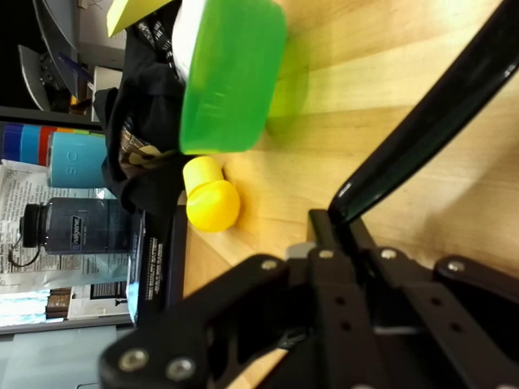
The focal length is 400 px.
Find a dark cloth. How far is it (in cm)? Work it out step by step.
Location: (140, 107)
Endpoints: (131, 26), (151, 214)
Size in pixels = √((151 − 131)² + (214 − 26)²) = 189 px
Physical size ≈ 22.9 cm
Depth = focal length × physical size ÷ size in pixels = 400 × 22.9 ÷ 189 = 48.5 cm
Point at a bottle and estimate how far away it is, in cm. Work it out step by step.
Location: (73, 226)
Endpoints: (75, 198), (75, 254)
Size in pixels = 254 − 198 = 56 px
Physical size ≈ 8.4 cm
Depth = focal length × physical size ÷ size in pixels = 400 × 8.4 ÷ 56 = 60.0 cm
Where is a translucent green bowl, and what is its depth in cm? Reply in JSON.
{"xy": [241, 35], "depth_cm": 21.8}
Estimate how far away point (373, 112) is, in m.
0.19
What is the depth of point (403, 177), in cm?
12.7
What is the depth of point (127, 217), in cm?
63.5
